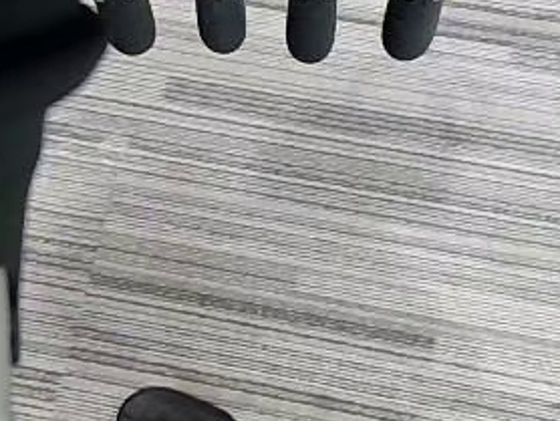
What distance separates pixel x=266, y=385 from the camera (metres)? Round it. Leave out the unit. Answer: 0.56
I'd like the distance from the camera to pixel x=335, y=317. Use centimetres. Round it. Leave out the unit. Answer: 58
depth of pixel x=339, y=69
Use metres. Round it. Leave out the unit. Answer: 0.65
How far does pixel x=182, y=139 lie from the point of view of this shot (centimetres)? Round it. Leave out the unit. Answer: 63
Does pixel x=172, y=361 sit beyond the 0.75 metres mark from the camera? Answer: No
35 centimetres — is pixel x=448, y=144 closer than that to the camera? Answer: No
